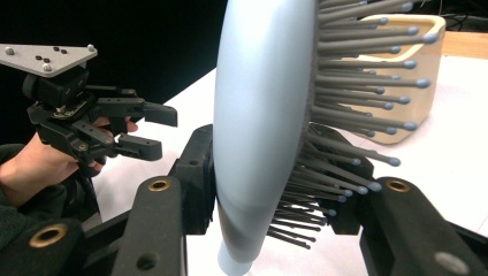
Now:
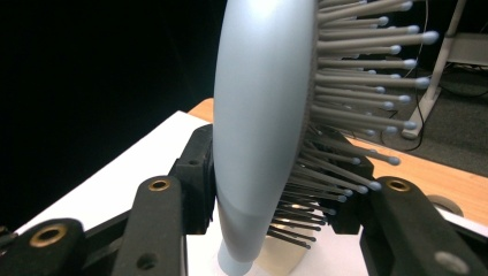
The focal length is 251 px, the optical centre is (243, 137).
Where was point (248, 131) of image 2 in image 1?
moved
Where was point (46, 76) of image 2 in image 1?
[142, 22]
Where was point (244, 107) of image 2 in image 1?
moved
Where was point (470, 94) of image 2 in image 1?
out of view
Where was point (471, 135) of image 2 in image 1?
out of view
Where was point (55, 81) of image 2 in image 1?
[149, 27]
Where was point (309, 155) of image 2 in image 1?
on the gripper
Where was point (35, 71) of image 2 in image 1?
[134, 18]
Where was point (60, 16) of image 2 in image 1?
out of view
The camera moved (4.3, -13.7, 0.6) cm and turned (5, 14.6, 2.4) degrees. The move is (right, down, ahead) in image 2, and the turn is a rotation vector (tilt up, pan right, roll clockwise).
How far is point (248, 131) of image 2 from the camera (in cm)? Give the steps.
Same point in image 1: it moved, so can't triangulate
Depth ≈ 5.6 cm
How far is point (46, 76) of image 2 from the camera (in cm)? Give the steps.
Same point in image 1: (142, 22)
Lens distortion: small
Corrected for the turn = (142, 22) rotated by (-5, -14.6, -2.4) degrees = (58, 39)
Shift in y = 39 − 76 = -37 px
Pixels from centre = 39 − 137 = -98 px
Depth = (focal length × move down − pixels from centre × move ahead) / shift = (251 × (-13.7) − (-98) × 0.6) / (-37) = (-3438.7 − (-58.8)) / (-37) = -3379.9 / (-37) = 91.3 cm
